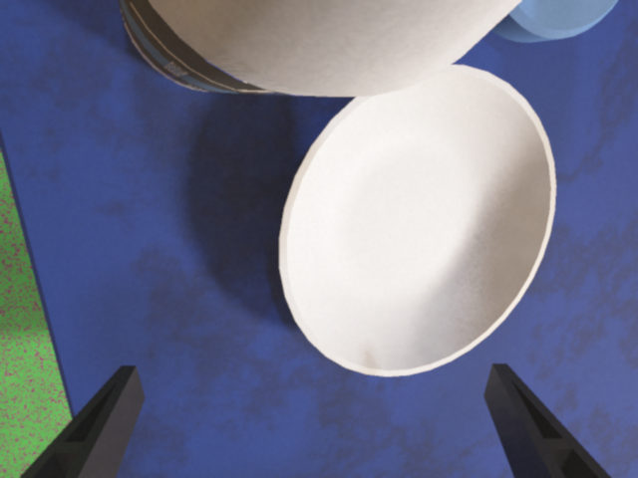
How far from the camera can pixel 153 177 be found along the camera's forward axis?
6.49 inches

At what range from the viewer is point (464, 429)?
0.28 meters

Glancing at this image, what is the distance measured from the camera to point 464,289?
0.23 metres

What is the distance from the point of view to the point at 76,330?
0.17 meters

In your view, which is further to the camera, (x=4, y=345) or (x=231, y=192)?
(x=4, y=345)

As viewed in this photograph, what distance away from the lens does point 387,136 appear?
189 mm

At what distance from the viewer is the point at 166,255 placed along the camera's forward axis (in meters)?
0.18

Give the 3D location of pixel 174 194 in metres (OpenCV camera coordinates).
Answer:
(-0.055, -0.017, 0.170)

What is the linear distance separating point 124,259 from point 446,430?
0.21 m

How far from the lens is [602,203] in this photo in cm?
26.1

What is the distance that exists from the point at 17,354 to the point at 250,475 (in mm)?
1097

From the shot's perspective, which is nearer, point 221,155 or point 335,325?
point 221,155

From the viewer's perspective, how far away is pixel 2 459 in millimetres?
1126

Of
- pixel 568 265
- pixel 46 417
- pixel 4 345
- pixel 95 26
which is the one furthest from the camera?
pixel 46 417

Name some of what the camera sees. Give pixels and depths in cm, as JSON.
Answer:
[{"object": "bowl", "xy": [418, 222], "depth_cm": 21.1}]

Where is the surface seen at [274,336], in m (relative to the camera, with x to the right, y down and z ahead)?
(-0.021, 0.045, 0.205)

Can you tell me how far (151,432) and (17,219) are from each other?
0.99 meters

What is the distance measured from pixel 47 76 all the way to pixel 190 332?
109 millimetres
